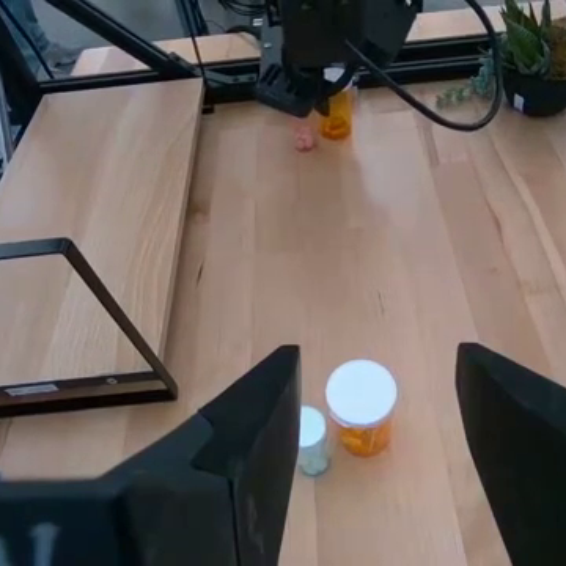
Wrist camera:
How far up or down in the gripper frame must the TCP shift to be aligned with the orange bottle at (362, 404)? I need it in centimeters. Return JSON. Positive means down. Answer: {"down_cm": 12.9}
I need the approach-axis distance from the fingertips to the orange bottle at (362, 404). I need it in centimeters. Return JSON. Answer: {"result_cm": 17.5}
